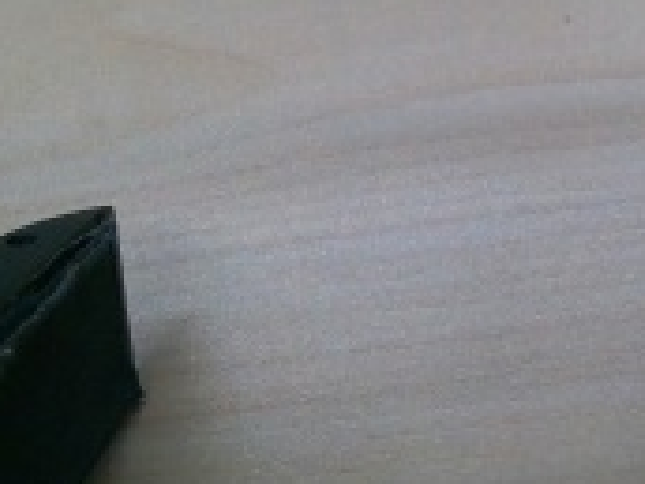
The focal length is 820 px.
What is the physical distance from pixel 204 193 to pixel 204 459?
0.039 meters

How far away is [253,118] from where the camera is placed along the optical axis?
13.0 cm

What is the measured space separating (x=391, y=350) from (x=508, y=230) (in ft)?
0.080

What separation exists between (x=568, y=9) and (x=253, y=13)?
0.053 m

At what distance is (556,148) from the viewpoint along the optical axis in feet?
0.397

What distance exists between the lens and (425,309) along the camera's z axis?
112 millimetres

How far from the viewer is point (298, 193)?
0.402 ft

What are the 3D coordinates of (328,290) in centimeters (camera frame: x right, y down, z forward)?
(0.1, 0.7, 11.5)

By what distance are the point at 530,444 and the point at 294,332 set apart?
0.035 metres

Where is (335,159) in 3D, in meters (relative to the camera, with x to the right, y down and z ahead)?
(0.002, -0.013, 0.125)

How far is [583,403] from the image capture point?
104 mm

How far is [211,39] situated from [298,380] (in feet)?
0.198

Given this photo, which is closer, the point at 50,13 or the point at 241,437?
the point at 241,437

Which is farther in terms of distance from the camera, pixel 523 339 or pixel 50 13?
pixel 50 13

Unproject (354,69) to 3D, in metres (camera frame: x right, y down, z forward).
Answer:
(0.006, -0.028, 0.132)

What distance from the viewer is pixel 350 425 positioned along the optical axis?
10.7cm

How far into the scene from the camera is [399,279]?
0.115 meters

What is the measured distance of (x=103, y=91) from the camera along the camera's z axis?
135 mm

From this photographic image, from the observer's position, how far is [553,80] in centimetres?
12.6
